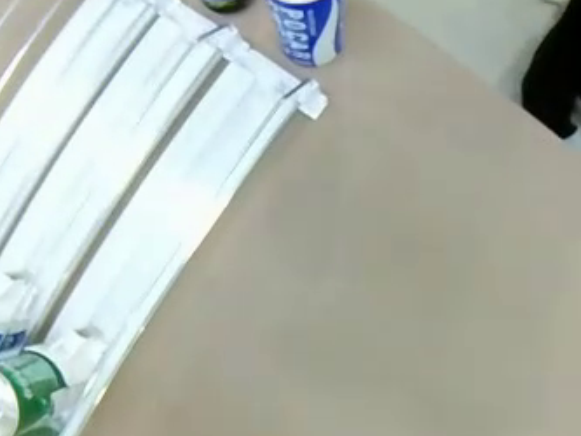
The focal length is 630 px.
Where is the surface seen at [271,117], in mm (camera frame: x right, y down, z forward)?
(-16, -77, 488)

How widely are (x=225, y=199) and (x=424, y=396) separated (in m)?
0.216

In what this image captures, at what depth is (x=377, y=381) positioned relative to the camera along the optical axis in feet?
1.555

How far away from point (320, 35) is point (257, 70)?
8.1 centimetres

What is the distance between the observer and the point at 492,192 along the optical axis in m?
0.475

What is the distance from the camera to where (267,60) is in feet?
1.606

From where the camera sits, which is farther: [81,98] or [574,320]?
[81,98]

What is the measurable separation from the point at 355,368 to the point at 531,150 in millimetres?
221

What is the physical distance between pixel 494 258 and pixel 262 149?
0.198 m

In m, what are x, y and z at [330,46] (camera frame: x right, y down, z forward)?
(0.027, -0.126, 0.455)

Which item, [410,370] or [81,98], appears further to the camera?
[81,98]

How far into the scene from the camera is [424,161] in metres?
0.481

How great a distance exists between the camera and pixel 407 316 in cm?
47.5

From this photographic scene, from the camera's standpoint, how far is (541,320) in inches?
18.31

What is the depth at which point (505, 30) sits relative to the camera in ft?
4.537

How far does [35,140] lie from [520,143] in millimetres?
395

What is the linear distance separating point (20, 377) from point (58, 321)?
121 millimetres

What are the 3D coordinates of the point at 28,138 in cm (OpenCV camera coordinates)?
(-22.3, -7.1, 50.9)

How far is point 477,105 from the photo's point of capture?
1.576ft

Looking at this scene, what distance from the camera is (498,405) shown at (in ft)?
1.522
